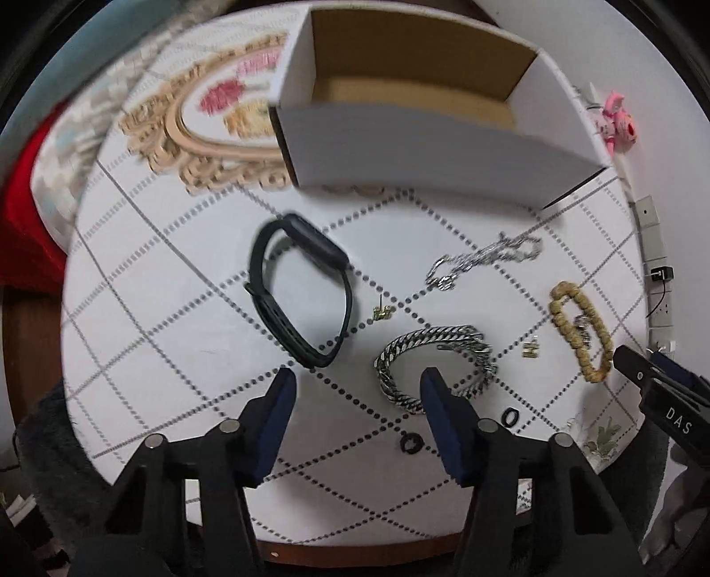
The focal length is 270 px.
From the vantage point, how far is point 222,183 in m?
0.15

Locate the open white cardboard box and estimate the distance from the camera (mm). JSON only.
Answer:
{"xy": [426, 147], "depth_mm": 112}

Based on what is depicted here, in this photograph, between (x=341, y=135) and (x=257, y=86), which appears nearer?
(x=341, y=135)

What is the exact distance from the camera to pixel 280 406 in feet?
0.31

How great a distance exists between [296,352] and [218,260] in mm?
73

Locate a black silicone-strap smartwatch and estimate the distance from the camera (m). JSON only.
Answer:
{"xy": [297, 289], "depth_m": 0.148}

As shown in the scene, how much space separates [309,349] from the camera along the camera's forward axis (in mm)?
140

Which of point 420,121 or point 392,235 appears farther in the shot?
point 392,235

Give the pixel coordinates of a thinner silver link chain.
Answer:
[484, 260]

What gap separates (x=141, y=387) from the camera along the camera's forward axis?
135 mm

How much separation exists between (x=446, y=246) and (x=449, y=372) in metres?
0.07

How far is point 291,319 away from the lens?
0.479ft

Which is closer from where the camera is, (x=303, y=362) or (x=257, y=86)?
(x=303, y=362)

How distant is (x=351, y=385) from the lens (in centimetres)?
14.4

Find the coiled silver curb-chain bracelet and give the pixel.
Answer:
(435, 364)

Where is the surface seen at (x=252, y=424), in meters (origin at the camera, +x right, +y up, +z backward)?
(-0.034, -0.040, -0.078)

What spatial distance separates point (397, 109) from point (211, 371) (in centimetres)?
16.4

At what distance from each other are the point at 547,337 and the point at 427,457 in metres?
0.11

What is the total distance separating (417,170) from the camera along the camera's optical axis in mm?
134

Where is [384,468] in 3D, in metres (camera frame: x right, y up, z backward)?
(0.016, -0.099, -0.139)

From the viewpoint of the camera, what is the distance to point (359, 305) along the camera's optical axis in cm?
14.8
